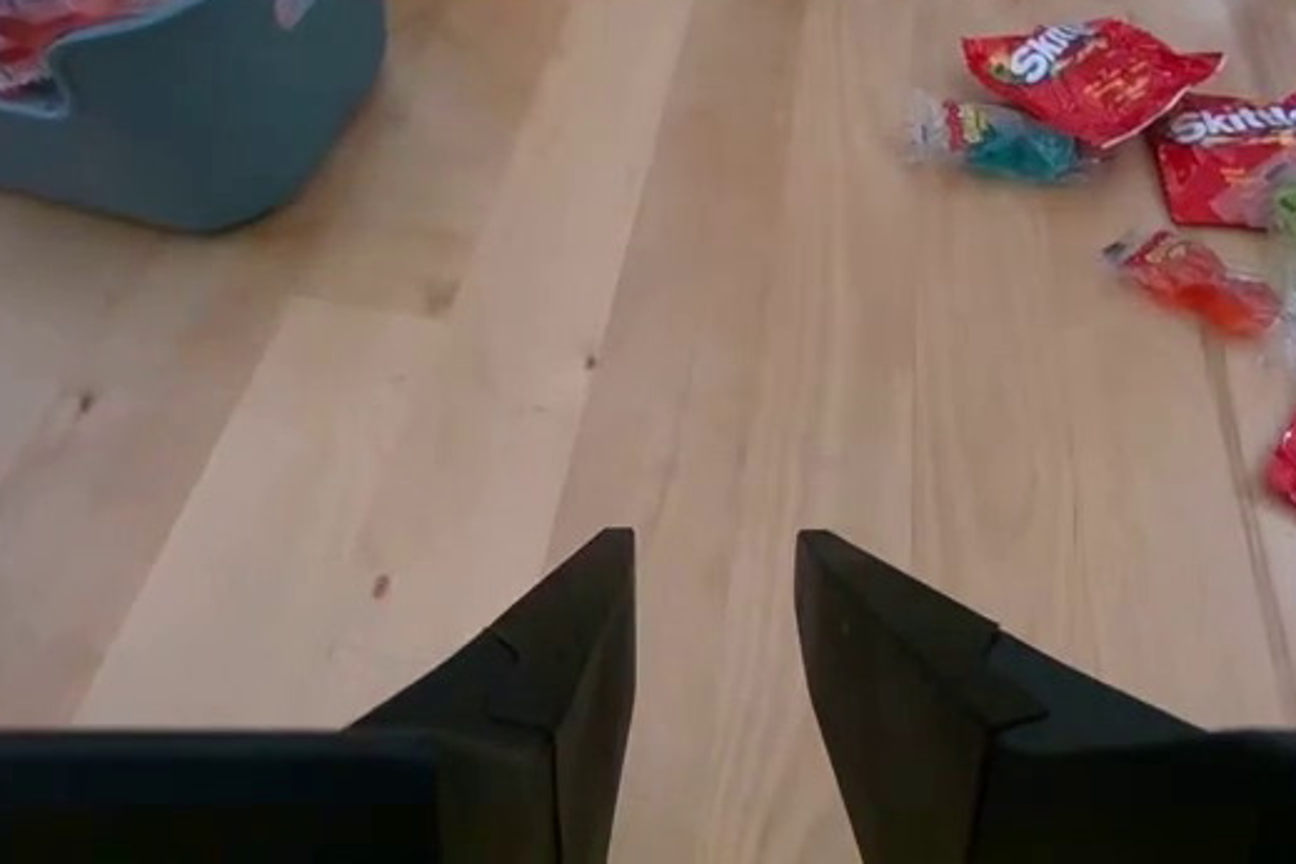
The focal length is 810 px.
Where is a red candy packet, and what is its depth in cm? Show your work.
Position in the image: (1092, 76)
Edge pixels: (964, 37), (1173, 105)
Size in the image = √((1173 - 964)² + (105 - 37)²) = 220 px
Actual size ≈ 7.8 cm
Distance from the camera = focal length × actual size / size in the image = 810 × 7.8 / 220 = 28.7 cm
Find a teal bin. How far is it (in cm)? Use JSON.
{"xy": [183, 138], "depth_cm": 21.3}
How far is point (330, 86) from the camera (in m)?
0.254
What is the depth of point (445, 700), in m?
0.062
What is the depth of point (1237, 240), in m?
0.282
